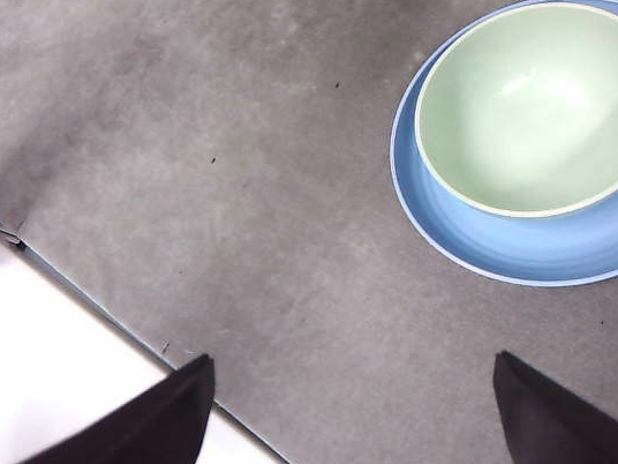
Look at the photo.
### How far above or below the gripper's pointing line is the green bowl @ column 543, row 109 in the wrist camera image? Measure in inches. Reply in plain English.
It's 1.2 in up.

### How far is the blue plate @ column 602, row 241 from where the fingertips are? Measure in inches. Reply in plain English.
approx 9.8 in

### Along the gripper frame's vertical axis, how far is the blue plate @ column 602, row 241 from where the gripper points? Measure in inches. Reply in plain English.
The gripper should go 1.6 in down.

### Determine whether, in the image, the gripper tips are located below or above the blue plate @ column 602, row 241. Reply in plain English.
In the image, the gripper tips are below the blue plate @ column 602, row 241.

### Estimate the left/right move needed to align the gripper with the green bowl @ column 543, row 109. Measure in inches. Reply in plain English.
5.1 in to the right or so.

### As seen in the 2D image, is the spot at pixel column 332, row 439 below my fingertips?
Yes.

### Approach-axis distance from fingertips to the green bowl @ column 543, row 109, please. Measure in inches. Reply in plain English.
Roughly 10.3 in.

